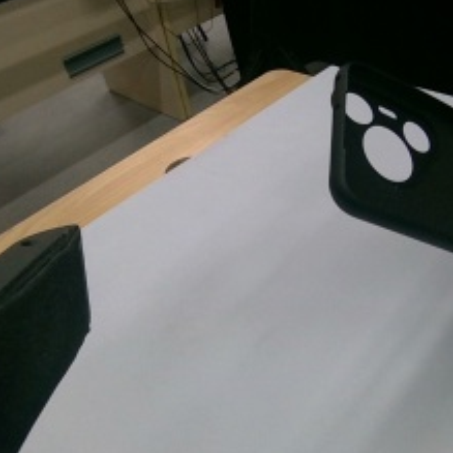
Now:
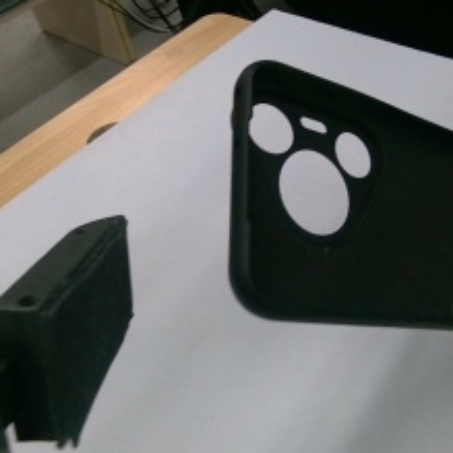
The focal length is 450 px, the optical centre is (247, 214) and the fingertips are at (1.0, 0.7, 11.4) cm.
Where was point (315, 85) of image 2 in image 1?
[391, 84]
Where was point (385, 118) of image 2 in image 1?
[441, 116]
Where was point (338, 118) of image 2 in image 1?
[405, 111]
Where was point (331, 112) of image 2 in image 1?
[401, 106]
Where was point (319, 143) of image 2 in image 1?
[391, 124]
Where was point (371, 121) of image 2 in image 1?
[430, 115]
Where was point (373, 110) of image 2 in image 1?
[432, 108]
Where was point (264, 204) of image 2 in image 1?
[353, 147]
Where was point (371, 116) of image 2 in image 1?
[430, 112]
